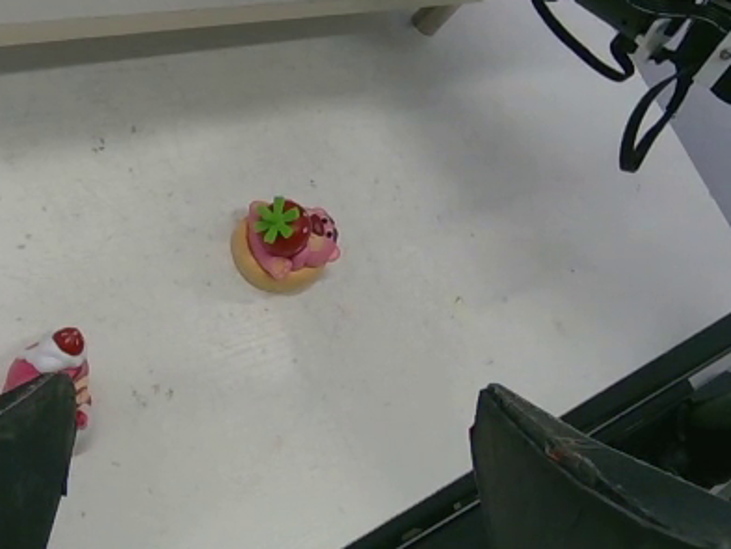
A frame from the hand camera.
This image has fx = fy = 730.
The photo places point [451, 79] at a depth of 63.1 centimeters.
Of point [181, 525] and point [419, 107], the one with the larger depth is point [419, 107].
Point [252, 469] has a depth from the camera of 38.4 centimeters.
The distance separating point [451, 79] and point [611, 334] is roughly 24.8 centimeters.
